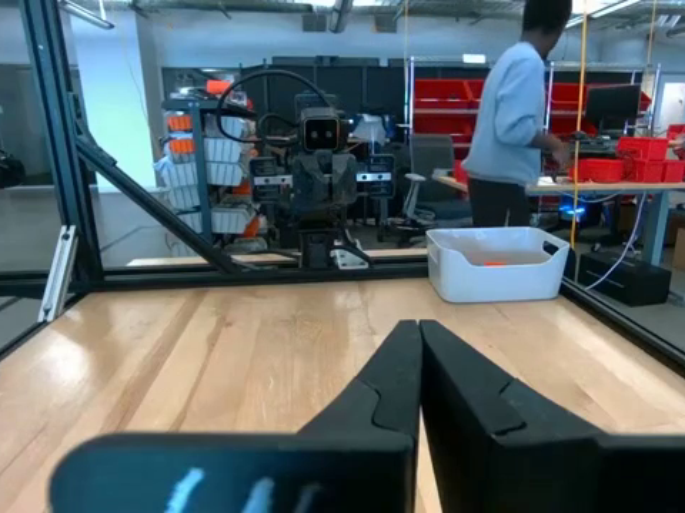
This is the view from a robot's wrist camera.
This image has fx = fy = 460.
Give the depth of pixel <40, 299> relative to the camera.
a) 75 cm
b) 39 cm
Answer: a
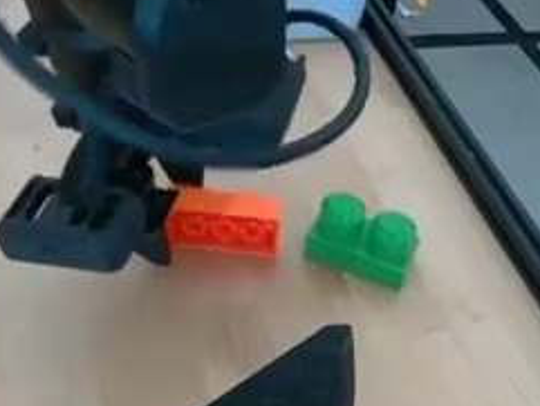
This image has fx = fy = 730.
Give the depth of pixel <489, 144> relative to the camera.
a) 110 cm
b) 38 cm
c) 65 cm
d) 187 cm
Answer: d
